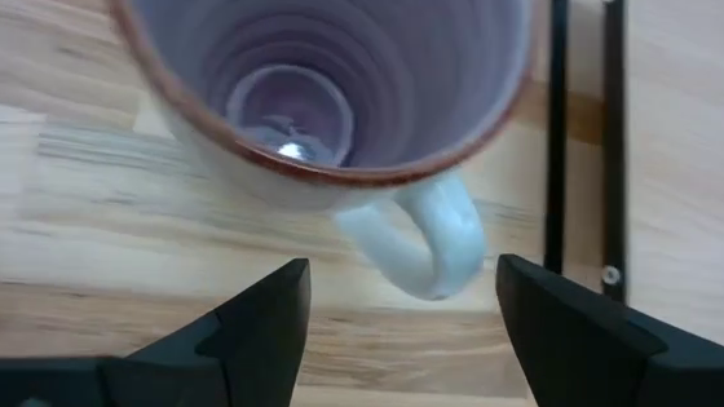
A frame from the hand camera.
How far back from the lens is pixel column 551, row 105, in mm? 220 millimeters
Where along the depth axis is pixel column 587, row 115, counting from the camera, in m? 0.226 meters
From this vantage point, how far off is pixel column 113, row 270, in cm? 15.3 centimeters
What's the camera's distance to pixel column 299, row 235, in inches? 6.8 inches
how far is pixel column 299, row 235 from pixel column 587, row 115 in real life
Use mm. 170 millimeters
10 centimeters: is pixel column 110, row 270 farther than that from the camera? yes
